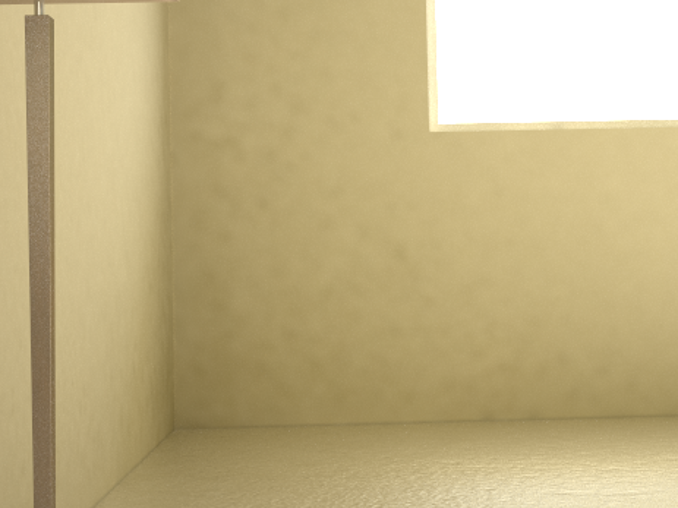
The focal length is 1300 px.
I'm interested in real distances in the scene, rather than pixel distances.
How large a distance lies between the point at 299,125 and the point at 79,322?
2627mm

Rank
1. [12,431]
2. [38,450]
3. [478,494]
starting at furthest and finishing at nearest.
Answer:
1. [478,494]
2. [12,431]
3. [38,450]

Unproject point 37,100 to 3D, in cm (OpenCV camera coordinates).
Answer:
(-60, -31, 261)

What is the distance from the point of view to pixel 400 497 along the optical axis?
4.73 meters

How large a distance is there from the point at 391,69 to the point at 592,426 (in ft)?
6.98

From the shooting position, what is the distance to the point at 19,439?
3.67m

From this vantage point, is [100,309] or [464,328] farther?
[464,328]

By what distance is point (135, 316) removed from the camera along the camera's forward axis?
566cm

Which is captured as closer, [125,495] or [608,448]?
[125,495]

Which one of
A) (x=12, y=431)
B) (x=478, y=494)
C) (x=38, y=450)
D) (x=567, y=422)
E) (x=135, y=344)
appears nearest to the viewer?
(x=38, y=450)

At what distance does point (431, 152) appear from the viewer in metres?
6.86

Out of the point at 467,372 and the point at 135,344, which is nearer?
the point at 135,344

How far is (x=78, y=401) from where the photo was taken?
175 inches

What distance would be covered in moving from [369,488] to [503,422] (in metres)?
1.99

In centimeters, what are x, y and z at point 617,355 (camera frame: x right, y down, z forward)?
(147, 53, 685)

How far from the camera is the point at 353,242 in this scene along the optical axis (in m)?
6.86

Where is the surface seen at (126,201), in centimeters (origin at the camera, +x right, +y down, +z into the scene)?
(-89, -22, 548)

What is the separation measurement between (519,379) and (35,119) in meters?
4.61

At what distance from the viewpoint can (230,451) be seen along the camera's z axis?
6003 mm

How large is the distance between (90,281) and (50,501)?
2140 millimetres

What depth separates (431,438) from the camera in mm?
6250

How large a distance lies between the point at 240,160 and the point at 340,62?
741mm

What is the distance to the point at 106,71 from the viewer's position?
5059 millimetres
